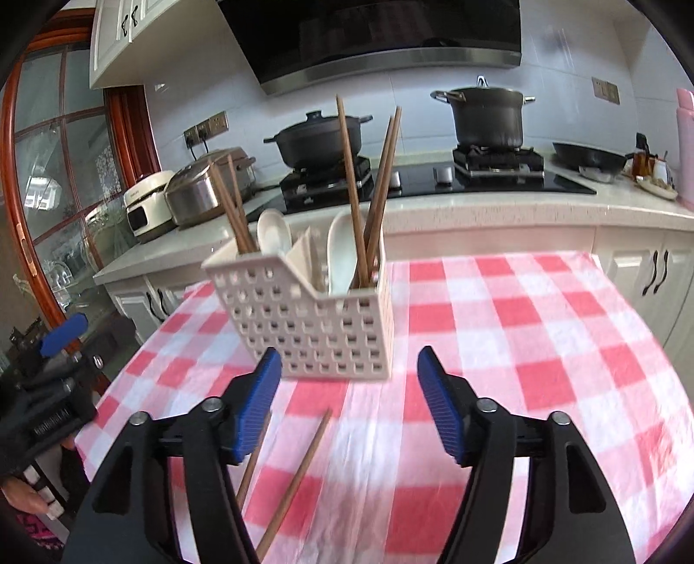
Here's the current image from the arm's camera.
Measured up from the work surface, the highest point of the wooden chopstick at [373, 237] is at 197 millimetres.
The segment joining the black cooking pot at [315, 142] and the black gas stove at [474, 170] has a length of 381 millimetres.
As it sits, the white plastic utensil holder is 145 millimetres tall.
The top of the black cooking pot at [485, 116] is 304 millimetres above the work surface.
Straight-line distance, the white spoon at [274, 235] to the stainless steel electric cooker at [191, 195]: 635 millimetres.
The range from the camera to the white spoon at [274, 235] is 256 millimetres.
